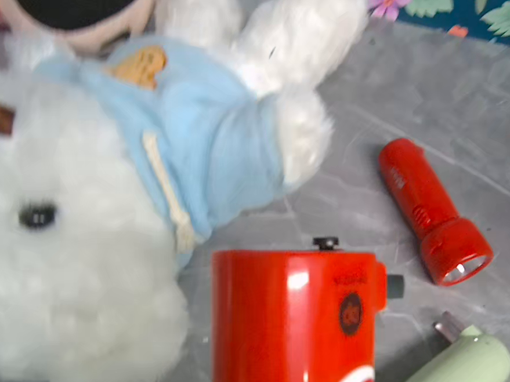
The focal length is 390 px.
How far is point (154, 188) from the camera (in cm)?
18.2
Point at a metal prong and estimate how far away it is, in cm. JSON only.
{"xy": [449, 327], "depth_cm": 28.5}
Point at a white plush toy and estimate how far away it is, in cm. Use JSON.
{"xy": [89, 166], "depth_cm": 16.2}
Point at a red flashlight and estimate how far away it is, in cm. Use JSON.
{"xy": [456, 253], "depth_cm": 27.6}
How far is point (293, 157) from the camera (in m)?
0.169
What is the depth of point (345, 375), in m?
0.075
